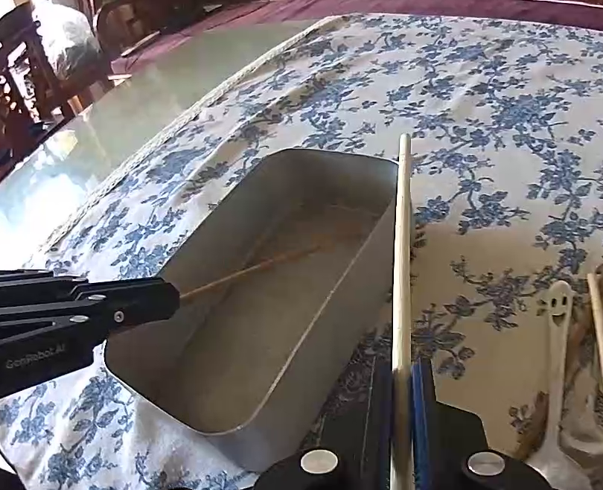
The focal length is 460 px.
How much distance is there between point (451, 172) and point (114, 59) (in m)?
1.70

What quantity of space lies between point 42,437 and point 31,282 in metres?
0.16

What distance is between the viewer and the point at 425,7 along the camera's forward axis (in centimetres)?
108.2

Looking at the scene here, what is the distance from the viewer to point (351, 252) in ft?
1.07

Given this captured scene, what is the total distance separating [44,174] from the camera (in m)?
0.66

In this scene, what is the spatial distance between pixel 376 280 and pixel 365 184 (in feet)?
0.29

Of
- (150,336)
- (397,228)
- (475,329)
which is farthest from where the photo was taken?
(150,336)

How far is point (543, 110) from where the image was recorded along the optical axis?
0.40m

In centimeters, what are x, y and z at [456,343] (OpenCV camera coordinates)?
(8.8, 5.7, 24.9)

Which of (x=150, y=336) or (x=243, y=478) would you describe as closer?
(x=243, y=478)

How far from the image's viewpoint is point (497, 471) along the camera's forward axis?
0.07 meters

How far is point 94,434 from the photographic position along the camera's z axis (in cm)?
27.9

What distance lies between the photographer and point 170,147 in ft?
1.80

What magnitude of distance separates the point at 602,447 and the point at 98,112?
34.93 inches

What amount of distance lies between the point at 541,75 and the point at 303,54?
14.02 inches

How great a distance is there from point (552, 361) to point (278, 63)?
1.918ft

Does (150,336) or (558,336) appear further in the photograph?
(150,336)

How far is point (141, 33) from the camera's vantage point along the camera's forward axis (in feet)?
5.46

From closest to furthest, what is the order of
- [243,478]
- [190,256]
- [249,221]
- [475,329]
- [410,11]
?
[243,478], [475,329], [190,256], [249,221], [410,11]

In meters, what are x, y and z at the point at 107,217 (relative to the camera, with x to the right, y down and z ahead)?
(-0.217, -0.031, 0.476)

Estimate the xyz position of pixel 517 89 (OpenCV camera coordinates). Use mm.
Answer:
(225, -171, 435)

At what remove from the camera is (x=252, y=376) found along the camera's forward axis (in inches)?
10.86
